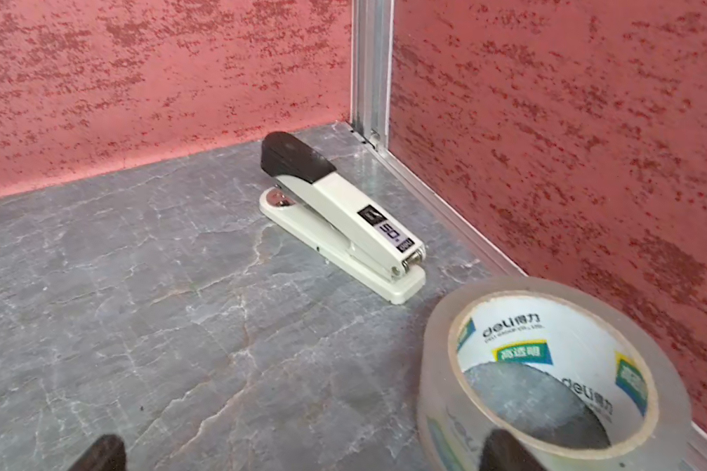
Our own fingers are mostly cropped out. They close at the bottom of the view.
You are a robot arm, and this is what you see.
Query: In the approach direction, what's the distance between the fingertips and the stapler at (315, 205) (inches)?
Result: Around 9.1 in forward.
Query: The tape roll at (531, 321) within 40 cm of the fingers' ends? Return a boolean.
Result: True
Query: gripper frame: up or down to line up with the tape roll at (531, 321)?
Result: Shift down.
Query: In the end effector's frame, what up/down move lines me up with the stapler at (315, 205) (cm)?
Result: Go 7.0 cm down.
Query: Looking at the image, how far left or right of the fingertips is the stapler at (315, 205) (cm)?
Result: Close to 1.8 cm right.
